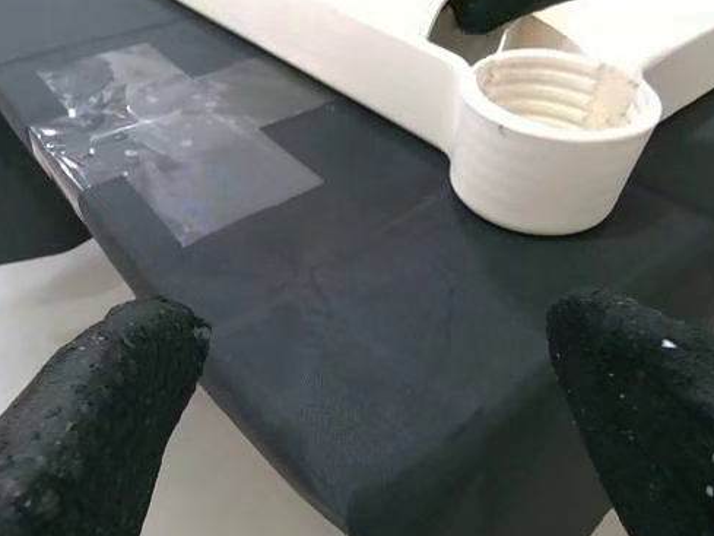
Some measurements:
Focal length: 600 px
The surface at (x=701, y=91) farther than the surface at (x=56, y=370) by? No need to be exact.
=> About 8 inches.
Camera distance of the surface at (x=707, y=405)? No need to be exact.
=> About 3 inches.
Which is nearer in depth, the surface at (x=632, y=414) or the surface at (x=578, y=219)?
=> The surface at (x=632, y=414).
